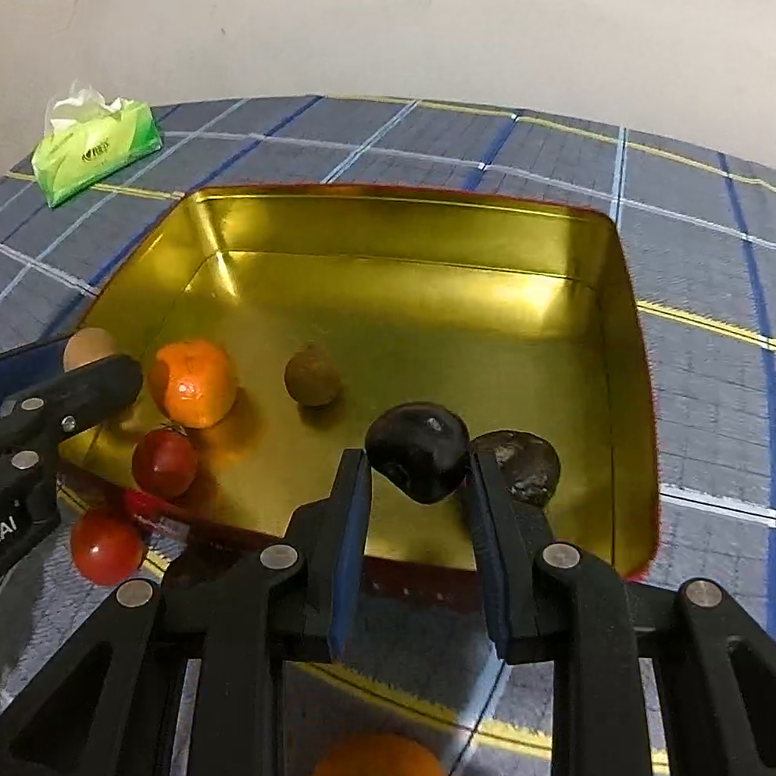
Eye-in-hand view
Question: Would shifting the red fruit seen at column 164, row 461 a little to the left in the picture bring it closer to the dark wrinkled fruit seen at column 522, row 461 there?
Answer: no

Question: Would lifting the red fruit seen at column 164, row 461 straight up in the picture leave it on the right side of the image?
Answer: no

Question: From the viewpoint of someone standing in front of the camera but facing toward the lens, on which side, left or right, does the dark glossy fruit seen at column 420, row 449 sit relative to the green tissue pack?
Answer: left

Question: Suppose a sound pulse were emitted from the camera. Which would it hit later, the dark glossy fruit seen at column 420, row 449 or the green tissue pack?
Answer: the green tissue pack

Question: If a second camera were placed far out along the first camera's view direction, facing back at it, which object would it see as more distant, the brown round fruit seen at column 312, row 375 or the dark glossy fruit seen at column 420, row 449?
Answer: the dark glossy fruit

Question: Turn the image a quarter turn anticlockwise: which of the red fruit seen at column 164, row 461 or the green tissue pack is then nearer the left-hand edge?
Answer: the green tissue pack

